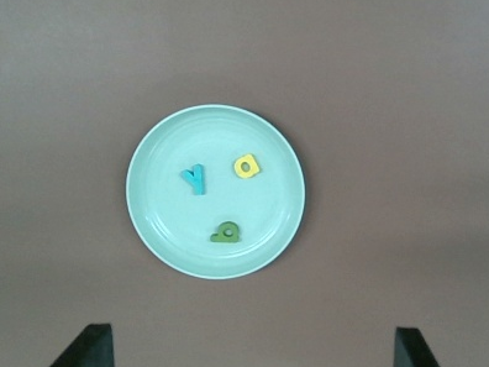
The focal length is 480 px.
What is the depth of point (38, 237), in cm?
57.0
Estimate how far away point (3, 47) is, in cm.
53.4
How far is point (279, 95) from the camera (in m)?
0.54
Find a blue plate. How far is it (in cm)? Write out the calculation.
Pixel: (216, 185)
Opposite edges: (126, 192), (304, 192)
Size in pixels = 304 - 126 = 178 px
Actual size ~ 19.9 cm
Depth = focal length * actual size / size in pixels = 480 * 19.9 / 178 = 53.7 cm
